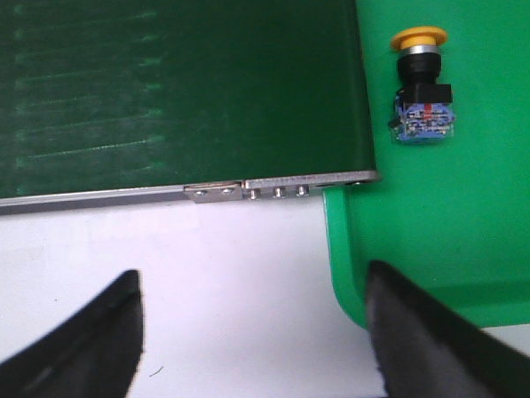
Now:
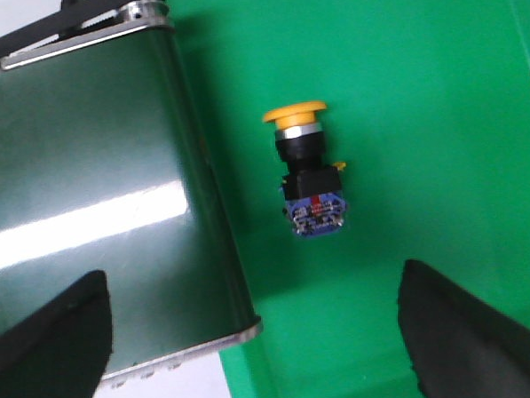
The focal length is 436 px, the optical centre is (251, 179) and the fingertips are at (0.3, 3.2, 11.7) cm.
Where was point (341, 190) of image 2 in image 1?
[451, 103]
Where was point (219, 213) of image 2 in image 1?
[362, 80]
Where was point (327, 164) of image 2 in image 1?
[440, 84]
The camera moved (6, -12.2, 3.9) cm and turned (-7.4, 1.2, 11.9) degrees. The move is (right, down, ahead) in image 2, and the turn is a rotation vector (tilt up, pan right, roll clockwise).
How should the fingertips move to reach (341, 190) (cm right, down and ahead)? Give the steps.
Match in image 1: (451, 103)
Lens distortion: small
With the camera's turn undone = (451, 103) rotated by (7.4, -1.2, -11.9) degrees = (421, 4)
Disparity in y = 4 - 190 = -186 px
Pixels from centre = 4 - 179 = -175 px
Depth = (focal length * move down - pixels from centre * move ahead) / disparity = (436 * (-12.2) - (-175) * 3.9) / (-186) = (-5319.2 - (-682.5)) / (-186) = -4636.7 / (-186) = 24.9 cm
Right of the camera = (x - centre x) * depth / focal length = (341 - 251) * 24.9 / 436 = 5.1 cm
Down from the camera = (y - centre y) * depth / focal length = (190 - 179) * 24.9 / 436 = 0.6 cm
From the fingertips = (right, down, depth) - fingertips = (5.1, 0.6, 24.9) - (0.3, 3.2, 11.7) = (4.8, -2.6, 13.2) cm
Is that point where the fingertips would close? no
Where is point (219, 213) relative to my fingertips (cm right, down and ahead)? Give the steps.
Match in image 1: (362, 80)
Lens distortion: small
With the camera's turn undone = (362, 80) rotated by (7.4, -1.2, -11.9) degrees = (327, -1)
Disparity in y = -1 - 213 = -214 px
Pixels from centre = -1 - 179 = -180 px
Depth = (focal length * move down - pixels from centre * move ahead) / disparity = (436 * (-12.2) - (-180) * 3.9) / (-214) = (-5319.2 - (-702)) / (-214) = -4617.2 / (-214) = 21.6 cm
Right of the camera = (x - centre x) * depth / focal length = (219 - 251) * 21.6 / 436 = -1.6 cm
Down from the camera = (y - centre y) * depth / focal length = (213 - 179) * 21.6 / 436 = 1.7 cm
From the fingertips = (right, down, depth) - fingertips = (-1.6, 1.7, 21.6) - (0.3, 3.2, 11.7) = (-1.9, -1.5, 9.9) cm
Is that point where the fingertips would close? no
